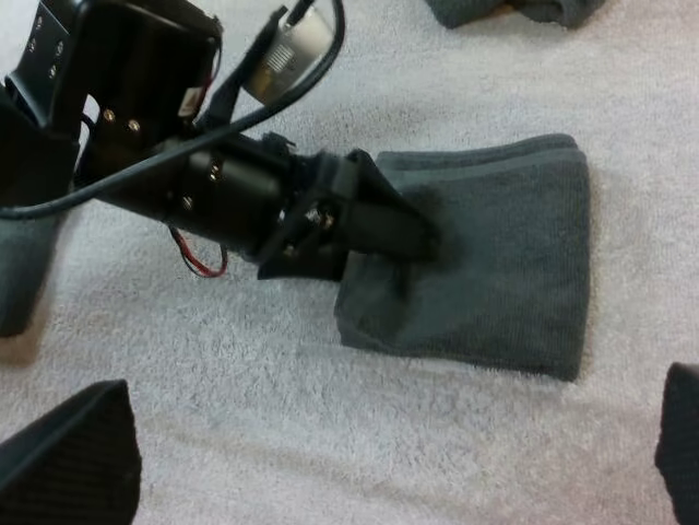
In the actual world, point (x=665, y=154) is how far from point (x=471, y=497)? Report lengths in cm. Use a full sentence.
Measured in 3D, the distance from point (x=665, y=154) to point (x=471, y=497) is 23.4 cm.
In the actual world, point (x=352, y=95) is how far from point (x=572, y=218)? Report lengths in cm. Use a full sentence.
Measured in 3D, the distance from point (x=352, y=95) to point (x=572, y=218) is 19.5 cm.
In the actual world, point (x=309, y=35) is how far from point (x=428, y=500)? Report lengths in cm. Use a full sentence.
Measured in 3D, the distance from point (x=309, y=35) to point (x=428, y=500) is 25.3 cm.
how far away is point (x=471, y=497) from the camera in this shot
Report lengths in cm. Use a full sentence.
Looking through the camera, point (x=471, y=497) is about 36.8 cm away.
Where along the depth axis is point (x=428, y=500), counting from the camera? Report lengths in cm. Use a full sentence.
Seen from the camera, point (x=428, y=500) lies at a depth of 37.4 cm.
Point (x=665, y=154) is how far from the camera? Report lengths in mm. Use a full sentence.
The camera sees point (x=665, y=154) at a depth of 407 mm.
